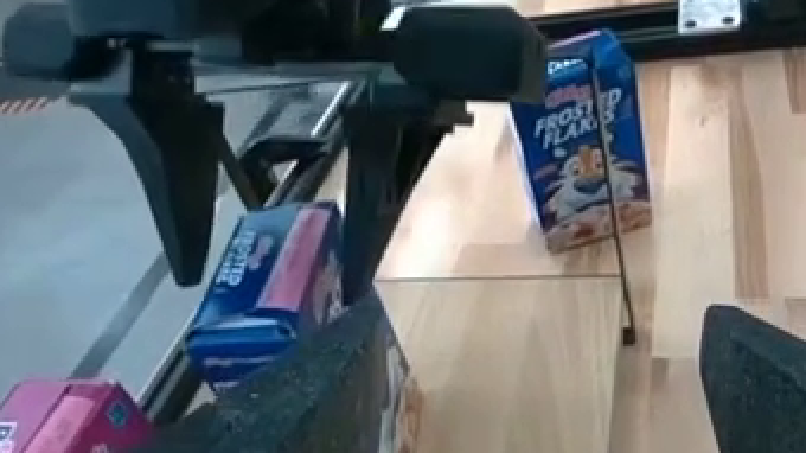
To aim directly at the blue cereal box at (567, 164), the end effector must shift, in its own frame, down.
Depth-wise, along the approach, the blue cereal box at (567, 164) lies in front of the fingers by 342 millimeters.
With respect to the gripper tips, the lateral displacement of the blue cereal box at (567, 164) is 43 millimeters to the right.
